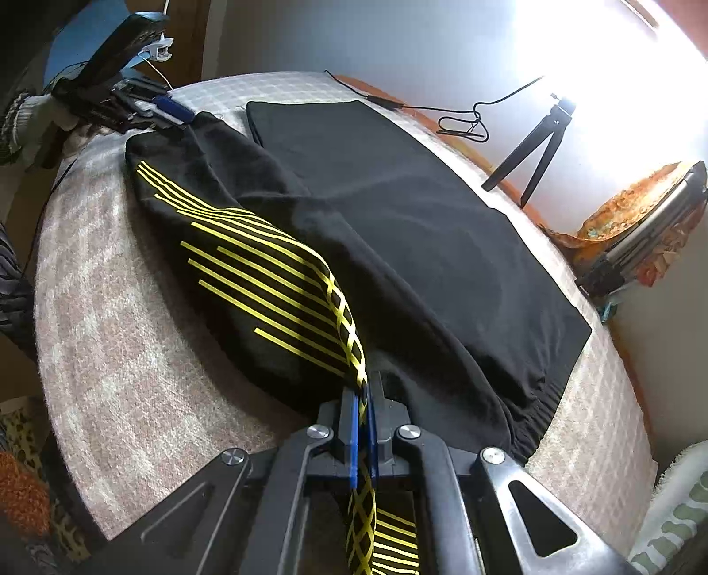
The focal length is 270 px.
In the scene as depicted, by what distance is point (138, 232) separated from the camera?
157 mm

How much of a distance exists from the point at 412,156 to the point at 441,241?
0.15 meters

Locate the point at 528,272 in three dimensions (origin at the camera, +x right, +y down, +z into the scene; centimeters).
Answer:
(19.2, -3.0, 26.0)

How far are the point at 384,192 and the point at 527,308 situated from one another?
0.18 meters

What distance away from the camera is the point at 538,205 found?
0.38 m

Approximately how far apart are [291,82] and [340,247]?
453mm

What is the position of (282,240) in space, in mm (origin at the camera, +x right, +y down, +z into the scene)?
(-39, -31, 137)

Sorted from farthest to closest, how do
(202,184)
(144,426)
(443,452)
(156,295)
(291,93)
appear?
1. (291,93)
2. (202,184)
3. (156,295)
4. (144,426)
5. (443,452)

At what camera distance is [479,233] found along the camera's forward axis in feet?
0.86

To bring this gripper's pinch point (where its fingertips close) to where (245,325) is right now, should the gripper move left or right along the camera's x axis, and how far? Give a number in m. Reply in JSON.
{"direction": "left", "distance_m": 0.058}

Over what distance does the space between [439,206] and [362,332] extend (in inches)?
6.85

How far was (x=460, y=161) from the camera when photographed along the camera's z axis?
0.36m

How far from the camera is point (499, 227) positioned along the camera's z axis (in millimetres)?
284

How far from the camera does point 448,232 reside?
9.71 inches

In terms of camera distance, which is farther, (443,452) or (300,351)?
(300,351)

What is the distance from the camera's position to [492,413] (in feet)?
0.51

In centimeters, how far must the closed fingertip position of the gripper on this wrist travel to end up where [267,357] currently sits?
4.8

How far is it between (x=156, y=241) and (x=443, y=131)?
0.46 meters

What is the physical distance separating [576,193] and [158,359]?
56.0cm

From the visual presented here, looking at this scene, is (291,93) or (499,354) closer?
(499,354)

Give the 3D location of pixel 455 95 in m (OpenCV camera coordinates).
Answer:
(0.188, -0.387, 0.383)

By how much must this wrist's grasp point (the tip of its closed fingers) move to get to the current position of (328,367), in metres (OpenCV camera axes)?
(-0.015, -0.002, 0.003)

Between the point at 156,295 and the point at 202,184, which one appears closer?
the point at 156,295

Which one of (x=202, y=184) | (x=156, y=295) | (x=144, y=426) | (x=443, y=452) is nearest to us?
(x=443, y=452)

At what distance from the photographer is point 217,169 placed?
0.20 meters

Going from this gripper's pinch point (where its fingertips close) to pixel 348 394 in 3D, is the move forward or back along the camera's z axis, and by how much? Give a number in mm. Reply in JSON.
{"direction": "back", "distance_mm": 28}

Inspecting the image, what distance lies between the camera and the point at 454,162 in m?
0.35
